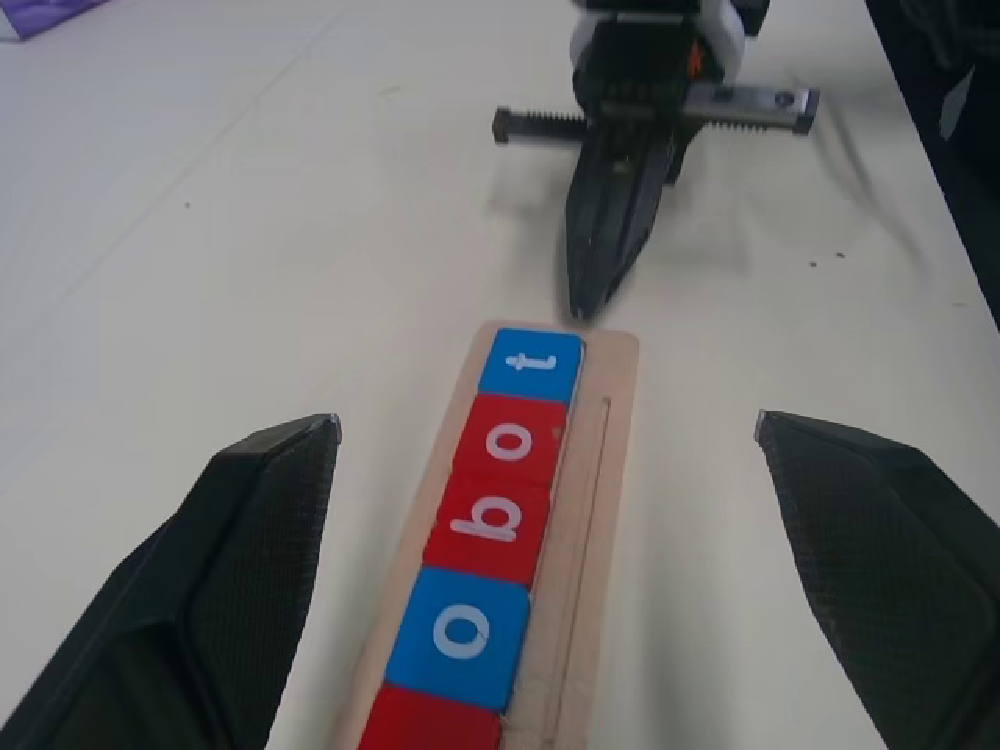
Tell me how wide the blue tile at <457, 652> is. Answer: 32 millimeters.
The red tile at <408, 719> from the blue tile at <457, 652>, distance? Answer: 20 millimeters.
